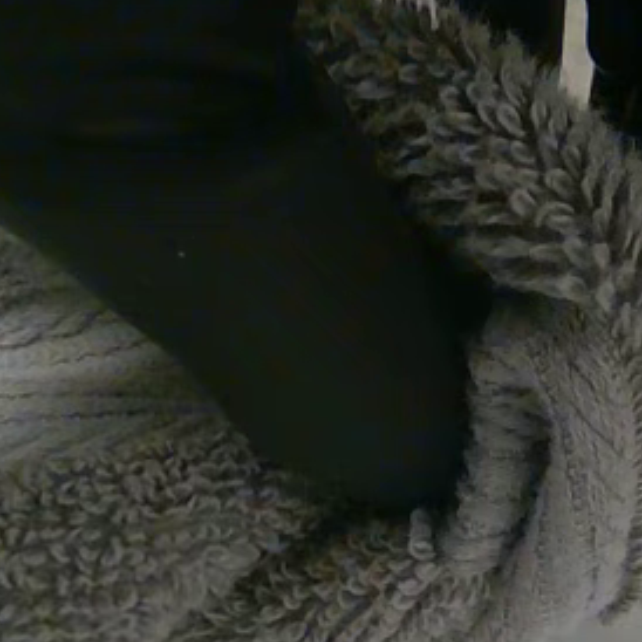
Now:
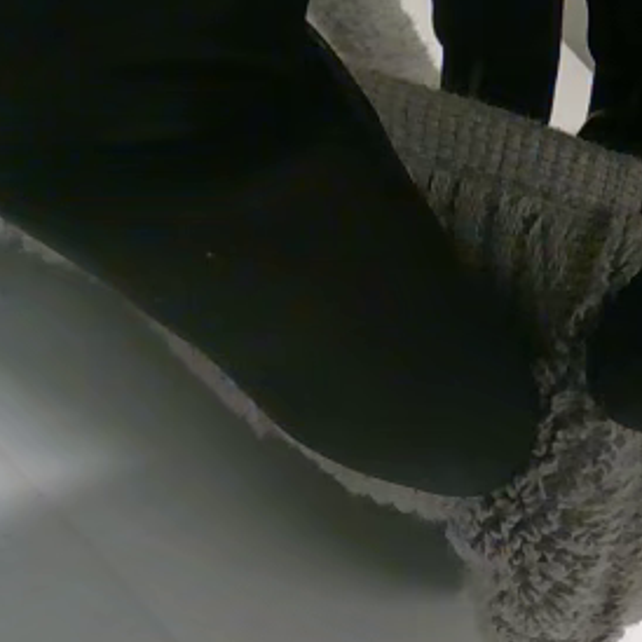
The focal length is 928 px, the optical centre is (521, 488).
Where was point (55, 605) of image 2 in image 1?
out of view
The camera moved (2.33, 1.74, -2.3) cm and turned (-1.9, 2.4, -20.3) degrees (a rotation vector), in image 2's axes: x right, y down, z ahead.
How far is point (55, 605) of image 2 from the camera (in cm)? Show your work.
In image 1: out of view, so can't triangulate
Depth ≈ 15.4 cm
